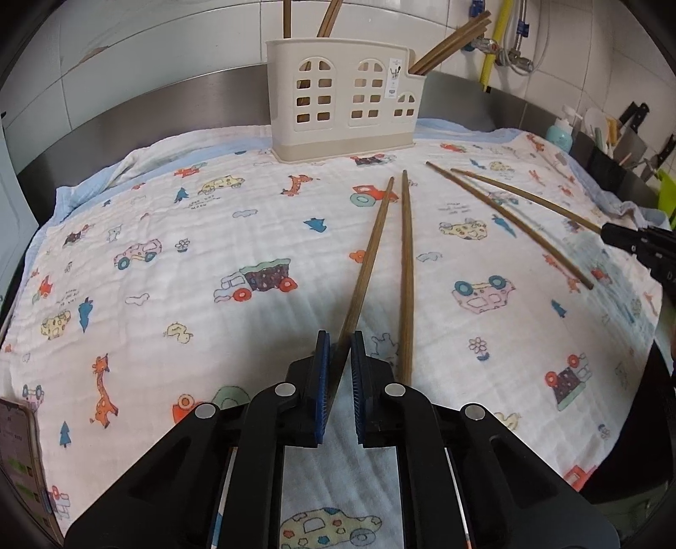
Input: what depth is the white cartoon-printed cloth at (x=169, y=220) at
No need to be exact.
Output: It's 0.20 m away.
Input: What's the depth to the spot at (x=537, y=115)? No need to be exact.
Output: Looks like 0.42 m.
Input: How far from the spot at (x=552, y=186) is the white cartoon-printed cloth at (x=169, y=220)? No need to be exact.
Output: About 0.54 m apart.
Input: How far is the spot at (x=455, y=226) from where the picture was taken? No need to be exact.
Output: Depth: 0.21 m.
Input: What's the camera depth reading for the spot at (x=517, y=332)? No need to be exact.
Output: I'd estimate 0.14 m.
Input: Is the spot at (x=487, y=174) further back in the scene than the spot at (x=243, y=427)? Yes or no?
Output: Yes
